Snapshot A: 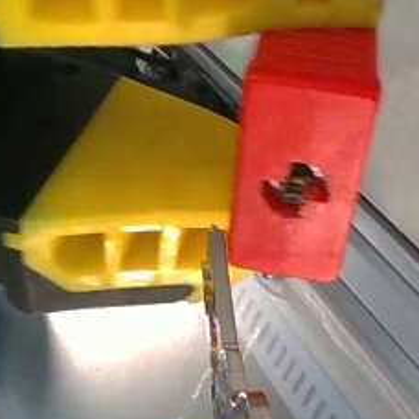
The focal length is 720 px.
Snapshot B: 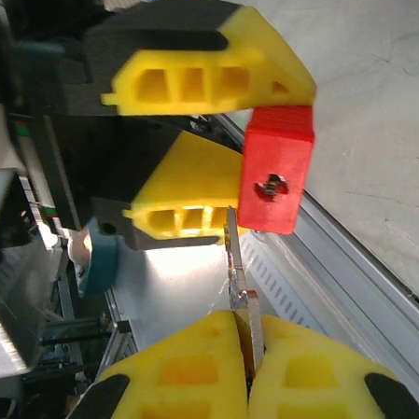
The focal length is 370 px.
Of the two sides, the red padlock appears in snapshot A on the right.
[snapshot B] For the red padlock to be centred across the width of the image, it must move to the left.
